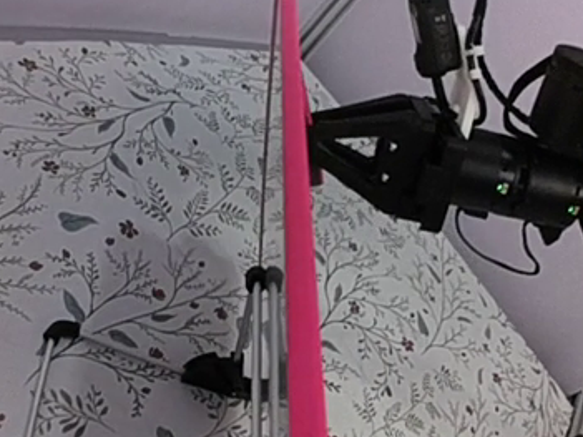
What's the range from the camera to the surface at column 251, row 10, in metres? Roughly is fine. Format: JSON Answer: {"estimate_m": 0.78}
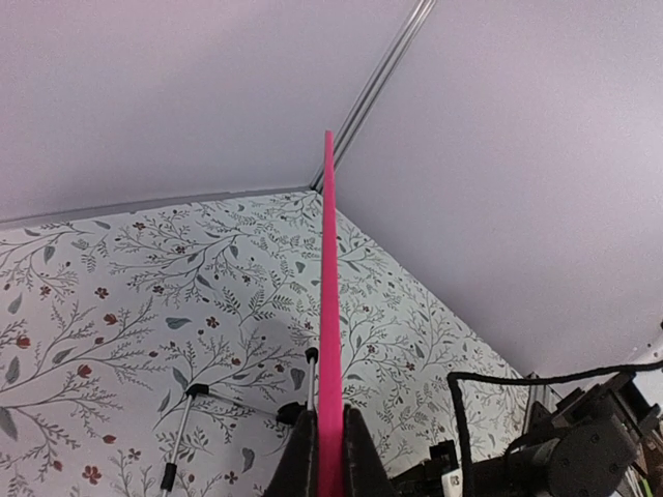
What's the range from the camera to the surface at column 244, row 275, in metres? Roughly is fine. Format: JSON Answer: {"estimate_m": 0.52}
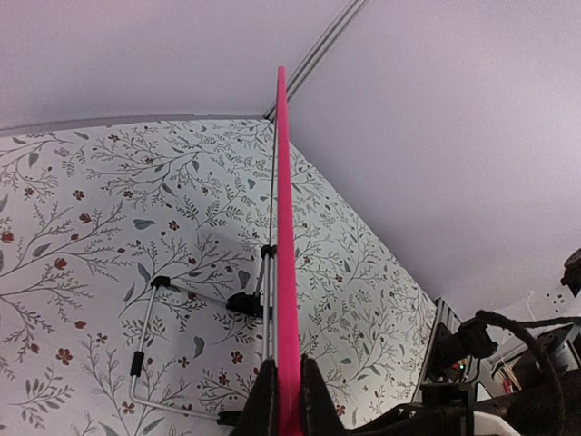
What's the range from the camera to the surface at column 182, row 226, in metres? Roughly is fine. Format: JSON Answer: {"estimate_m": 0.43}
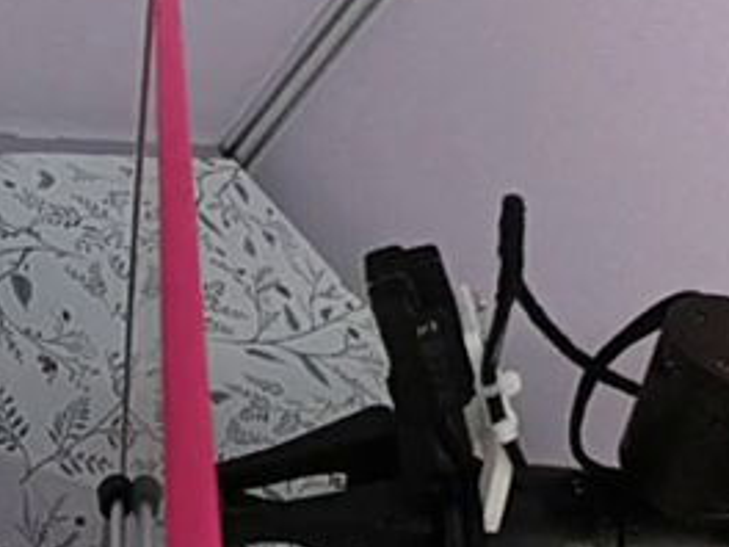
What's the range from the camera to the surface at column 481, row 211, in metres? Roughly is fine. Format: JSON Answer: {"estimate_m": 0.87}
